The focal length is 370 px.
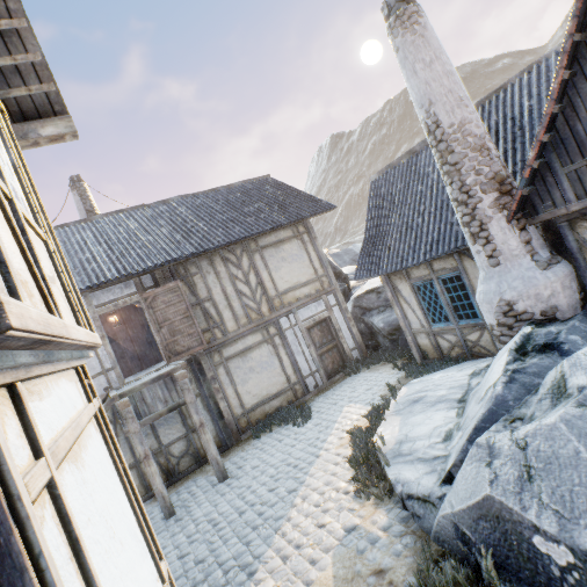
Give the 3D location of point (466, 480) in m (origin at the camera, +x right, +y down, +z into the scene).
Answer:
(1.96, 2.10, 4.39)

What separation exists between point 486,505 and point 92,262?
35.4 ft

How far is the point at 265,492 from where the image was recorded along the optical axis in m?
8.01

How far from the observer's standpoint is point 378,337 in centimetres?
1460

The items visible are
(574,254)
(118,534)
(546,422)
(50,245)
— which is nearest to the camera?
(118,534)

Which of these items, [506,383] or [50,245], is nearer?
[50,245]

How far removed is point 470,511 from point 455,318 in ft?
20.4

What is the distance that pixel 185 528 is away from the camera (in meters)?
7.94

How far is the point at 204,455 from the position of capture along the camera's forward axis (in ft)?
36.1

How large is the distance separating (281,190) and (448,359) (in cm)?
933

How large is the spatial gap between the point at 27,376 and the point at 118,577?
136 centimetres

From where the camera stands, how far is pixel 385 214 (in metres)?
11.5

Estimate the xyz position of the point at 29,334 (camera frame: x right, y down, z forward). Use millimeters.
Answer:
(-1012, 154, 1401)

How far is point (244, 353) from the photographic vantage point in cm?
1209

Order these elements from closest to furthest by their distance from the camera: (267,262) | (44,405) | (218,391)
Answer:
(44,405) → (218,391) → (267,262)

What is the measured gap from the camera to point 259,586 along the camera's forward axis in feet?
18.2

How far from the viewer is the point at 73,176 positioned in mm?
16182

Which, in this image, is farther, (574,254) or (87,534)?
(574,254)

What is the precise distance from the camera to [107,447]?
350 cm

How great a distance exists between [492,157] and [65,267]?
7.05 metres

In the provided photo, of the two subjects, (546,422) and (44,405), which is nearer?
(44,405)

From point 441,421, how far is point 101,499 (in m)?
5.95

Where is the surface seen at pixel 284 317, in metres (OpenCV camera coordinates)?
(-0.31, 0.79, 12.98)
